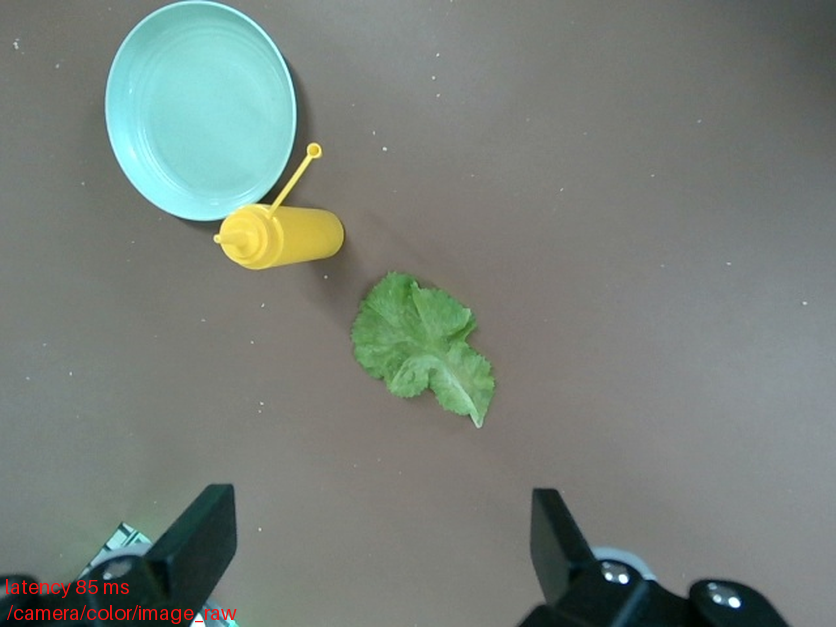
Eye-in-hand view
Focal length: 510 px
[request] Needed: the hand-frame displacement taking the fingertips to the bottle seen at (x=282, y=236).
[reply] Left: 8.7 cm, up: 9.4 cm and forward: 21.5 cm
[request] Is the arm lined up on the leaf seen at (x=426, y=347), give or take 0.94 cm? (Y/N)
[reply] N
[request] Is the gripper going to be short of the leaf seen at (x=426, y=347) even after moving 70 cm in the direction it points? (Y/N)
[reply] N
